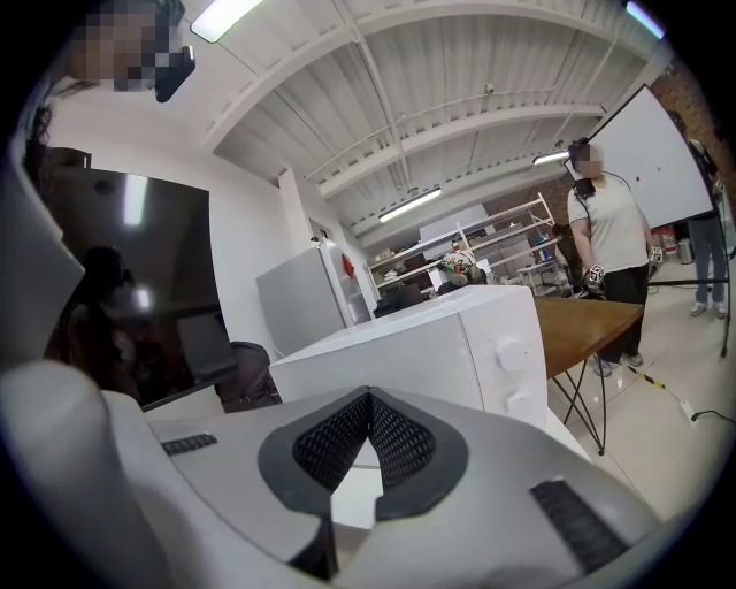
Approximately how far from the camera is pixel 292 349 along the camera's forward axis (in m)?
0.969

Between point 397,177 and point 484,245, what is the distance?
2117mm

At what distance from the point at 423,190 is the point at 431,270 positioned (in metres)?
1.752

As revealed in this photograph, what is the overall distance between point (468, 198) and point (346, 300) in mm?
3937

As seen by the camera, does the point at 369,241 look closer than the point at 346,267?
No

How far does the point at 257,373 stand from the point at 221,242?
2.911 feet

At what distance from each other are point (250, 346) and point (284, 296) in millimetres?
392

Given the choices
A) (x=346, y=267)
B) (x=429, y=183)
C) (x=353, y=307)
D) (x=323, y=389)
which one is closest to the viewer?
(x=323, y=389)

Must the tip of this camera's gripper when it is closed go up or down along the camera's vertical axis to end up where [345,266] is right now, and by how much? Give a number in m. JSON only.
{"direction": "up", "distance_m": 0.256}

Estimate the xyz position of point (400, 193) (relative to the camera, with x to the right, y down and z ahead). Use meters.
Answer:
(0.596, -2.033, 3.092)

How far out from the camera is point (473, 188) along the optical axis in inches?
124.91

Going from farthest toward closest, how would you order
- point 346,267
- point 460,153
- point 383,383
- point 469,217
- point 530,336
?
point 469,217, point 460,153, point 346,267, point 383,383, point 530,336

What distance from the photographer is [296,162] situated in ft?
5.407

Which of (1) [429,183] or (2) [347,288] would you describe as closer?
(2) [347,288]

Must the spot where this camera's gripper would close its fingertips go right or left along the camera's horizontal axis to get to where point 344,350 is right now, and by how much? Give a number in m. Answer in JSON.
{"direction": "left", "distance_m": 0.033}

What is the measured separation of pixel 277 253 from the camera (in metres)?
1.390

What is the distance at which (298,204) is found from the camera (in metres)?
1.627

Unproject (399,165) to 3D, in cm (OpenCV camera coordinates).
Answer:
(44.8, -203.5, 227.6)

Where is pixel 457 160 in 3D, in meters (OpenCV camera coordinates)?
(1.553, -2.453, 2.444)

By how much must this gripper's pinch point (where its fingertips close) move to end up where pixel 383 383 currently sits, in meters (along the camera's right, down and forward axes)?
(0.026, 0.075, 0.133)

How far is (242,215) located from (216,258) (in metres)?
0.491

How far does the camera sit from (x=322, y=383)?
274 millimetres

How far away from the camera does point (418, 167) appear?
2.444 metres

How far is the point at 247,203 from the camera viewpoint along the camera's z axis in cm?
119.6

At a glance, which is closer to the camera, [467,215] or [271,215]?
[271,215]

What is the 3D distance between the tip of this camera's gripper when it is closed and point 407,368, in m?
0.142

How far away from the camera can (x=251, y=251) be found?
1125mm
